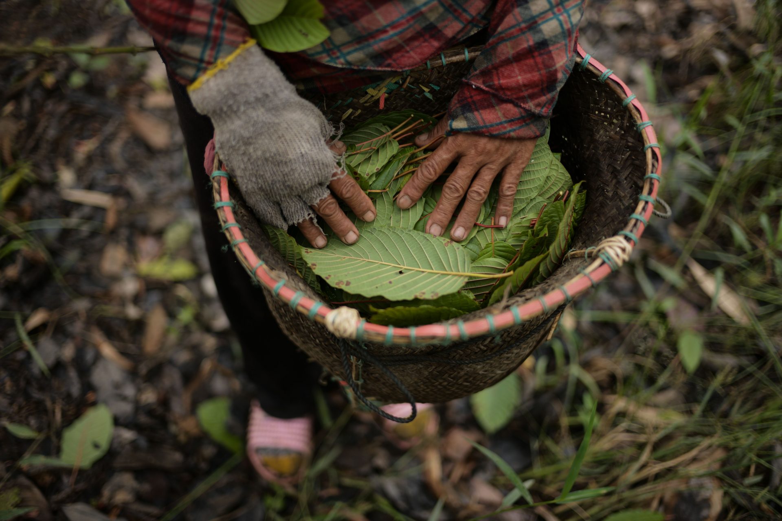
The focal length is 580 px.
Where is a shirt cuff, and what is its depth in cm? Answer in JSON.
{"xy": [492, 115], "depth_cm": 58.3}
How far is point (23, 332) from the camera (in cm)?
85.8
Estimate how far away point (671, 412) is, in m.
0.869
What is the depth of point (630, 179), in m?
0.594
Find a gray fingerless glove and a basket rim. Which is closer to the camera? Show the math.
Gray fingerless glove: at (268, 137), depth ≈ 51.9 cm
Basket rim: at (488, 322), depth ≈ 45.5 cm
Compare the depths: 45.5 < 51.9
Closer: basket rim
